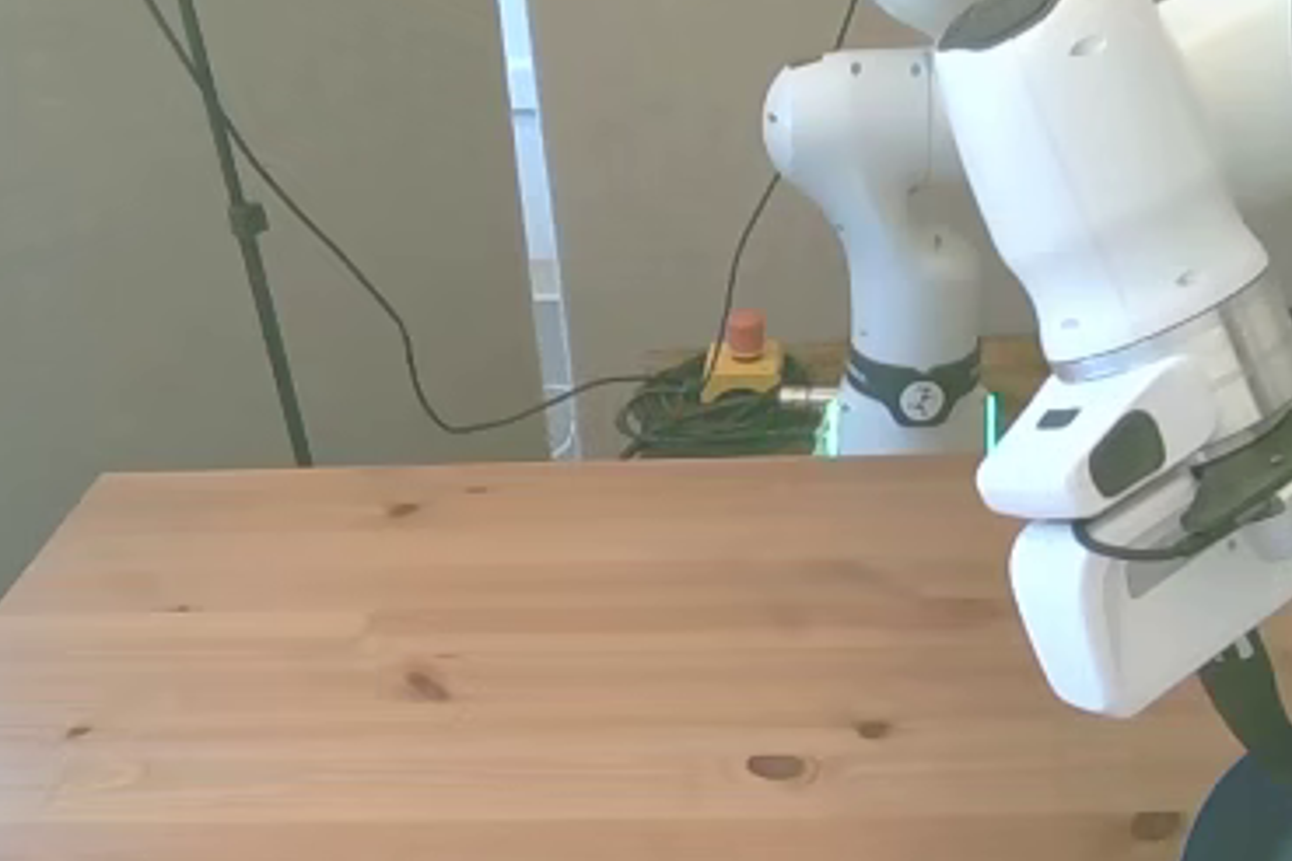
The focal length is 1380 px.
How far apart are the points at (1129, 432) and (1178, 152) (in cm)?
9.6
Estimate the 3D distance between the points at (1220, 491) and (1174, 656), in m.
0.065
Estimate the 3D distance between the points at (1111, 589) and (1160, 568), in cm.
2.3
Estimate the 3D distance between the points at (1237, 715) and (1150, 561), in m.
0.083
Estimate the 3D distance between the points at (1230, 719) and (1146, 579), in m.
0.086
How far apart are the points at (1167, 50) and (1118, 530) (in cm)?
16.6
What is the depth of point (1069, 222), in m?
0.478
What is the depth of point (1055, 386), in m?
0.529
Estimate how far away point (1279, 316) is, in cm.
49.4
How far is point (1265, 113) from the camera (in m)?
0.515
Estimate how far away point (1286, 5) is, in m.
0.504
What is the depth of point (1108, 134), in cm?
46.5
